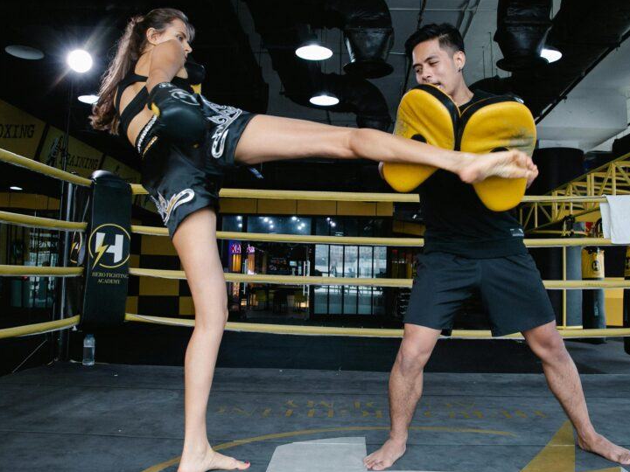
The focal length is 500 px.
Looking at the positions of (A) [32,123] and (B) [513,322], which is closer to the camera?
(B) [513,322]

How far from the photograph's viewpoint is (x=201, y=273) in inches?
50.0

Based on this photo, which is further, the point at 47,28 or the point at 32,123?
the point at 32,123

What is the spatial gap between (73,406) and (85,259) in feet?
2.43

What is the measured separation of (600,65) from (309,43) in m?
4.83

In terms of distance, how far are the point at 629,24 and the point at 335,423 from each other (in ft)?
14.8

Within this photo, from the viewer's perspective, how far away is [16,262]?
945cm

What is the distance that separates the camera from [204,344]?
125 cm

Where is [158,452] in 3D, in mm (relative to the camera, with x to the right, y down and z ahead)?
(-402, 561, 1316)

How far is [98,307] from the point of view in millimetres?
2280

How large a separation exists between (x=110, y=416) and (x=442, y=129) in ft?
4.42

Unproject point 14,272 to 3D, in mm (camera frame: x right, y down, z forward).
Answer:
(-1088, 133, 1892)

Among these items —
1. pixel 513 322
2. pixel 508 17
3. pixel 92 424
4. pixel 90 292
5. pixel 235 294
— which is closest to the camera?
pixel 513 322

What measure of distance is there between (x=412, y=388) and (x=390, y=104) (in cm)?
806

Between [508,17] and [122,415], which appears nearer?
[122,415]

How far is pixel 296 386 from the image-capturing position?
2082 millimetres

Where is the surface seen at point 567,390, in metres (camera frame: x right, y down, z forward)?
(0.68, 0.42, 1.30)

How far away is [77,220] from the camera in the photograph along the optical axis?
2.37 m

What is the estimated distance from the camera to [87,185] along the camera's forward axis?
2.35 m

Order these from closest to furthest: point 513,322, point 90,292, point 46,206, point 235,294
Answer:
1. point 513,322
2. point 90,292
3. point 46,206
4. point 235,294

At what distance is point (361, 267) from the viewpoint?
35.6ft

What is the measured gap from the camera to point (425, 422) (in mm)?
1568

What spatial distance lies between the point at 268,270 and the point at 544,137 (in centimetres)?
722
